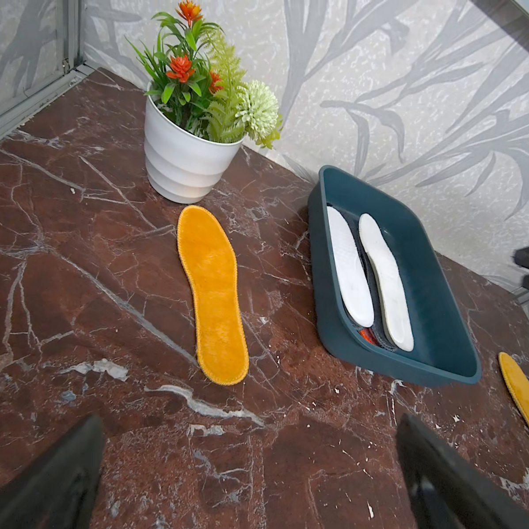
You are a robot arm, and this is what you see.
Q: Which would a vertical shutter slit moving right-to-left across the frame expose last, the white insole @ x=347, y=260 or the yellow insole @ x=206, y=251?
A: the yellow insole
Q: If this shot were printed on clear film and looked at from the back, would the yellow insole @ x=206, y=251 appear on the right or left of the white insole @ x=347, y=260?
A: right
